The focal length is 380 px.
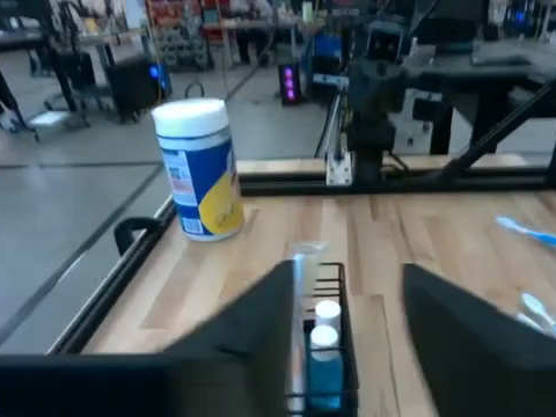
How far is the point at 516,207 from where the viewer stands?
0.625m

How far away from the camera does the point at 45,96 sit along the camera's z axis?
4486 millimetres

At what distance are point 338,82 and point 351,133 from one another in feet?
0.567

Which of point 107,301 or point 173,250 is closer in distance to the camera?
point 107,301

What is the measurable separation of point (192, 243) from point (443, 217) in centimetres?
42.9

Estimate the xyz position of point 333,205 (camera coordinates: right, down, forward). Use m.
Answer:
(0.105, -0.005, 0.699)

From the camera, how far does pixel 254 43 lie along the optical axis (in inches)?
183.00

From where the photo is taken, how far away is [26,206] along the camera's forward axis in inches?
111.90

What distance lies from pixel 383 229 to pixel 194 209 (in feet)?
1.014

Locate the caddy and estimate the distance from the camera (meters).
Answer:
(323, 330), 0.313 meters

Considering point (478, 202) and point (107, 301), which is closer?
point (107, 301)

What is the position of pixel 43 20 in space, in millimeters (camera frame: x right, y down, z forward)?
(-2259, -1824, 3860)

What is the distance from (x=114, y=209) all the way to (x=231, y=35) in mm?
2938

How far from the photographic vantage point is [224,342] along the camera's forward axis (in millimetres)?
63

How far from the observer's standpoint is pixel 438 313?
7.7cm

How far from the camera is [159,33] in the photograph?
4.637 metres

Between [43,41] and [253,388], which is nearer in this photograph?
[253,388]

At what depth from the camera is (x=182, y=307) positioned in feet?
1.682
